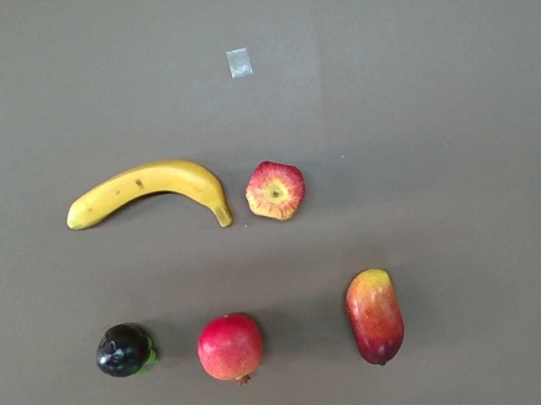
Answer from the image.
Planning a pinch grasp on the elongated red-yellow fruit near x=372, y=306: how wide is it? Report lengths in centimetres. Round it. Reply in plain English.
=> 6 centimeters wide.
distance camera the small dark purple fruit near x=125, y=350
Report lengths in centimetres. Round it. Reply in plain English.
=> The depth is 57 centimeters.
Not the length, the width: how wide is the red apple near x=277, y=187? Report lengths in centimetres. Round it. Reply in plain English.
=> Around 6 centimeters across.
